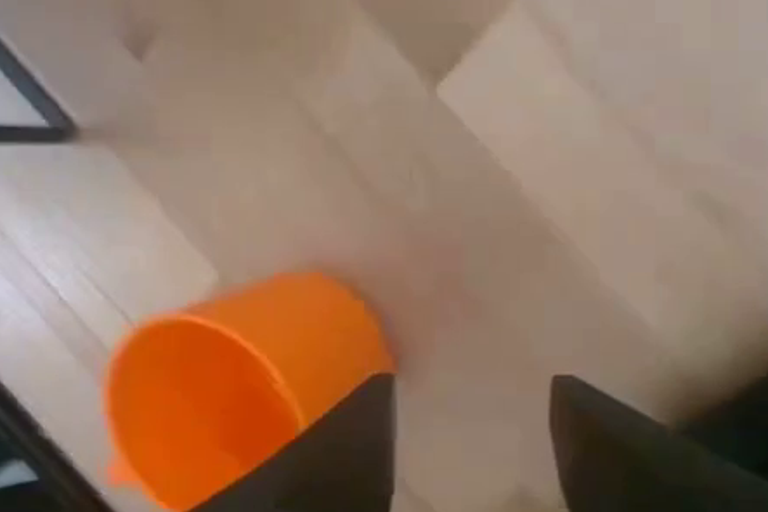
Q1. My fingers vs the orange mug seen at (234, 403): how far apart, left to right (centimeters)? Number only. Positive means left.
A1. +10.5

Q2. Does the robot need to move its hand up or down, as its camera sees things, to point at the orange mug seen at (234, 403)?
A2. down

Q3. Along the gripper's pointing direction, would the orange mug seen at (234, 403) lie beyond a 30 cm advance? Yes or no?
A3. No

